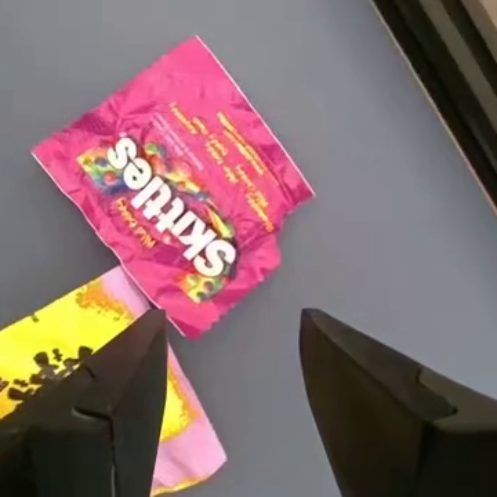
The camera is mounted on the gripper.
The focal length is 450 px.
For the magenta square packet at pixel column 170, row 164 to end up at the yellow square packet at pixel column 35, row 351, does it shift right or left?

Left.

Is the magenta square packet at pixel column 170, row 164 thinner than 50 mm in width?

No.

If you start at the yellow square packet at pixel column 35, row 351 and move toward the magenta square packet at pixel column 170, row 164 in the picture, do you go down or up?

Up.

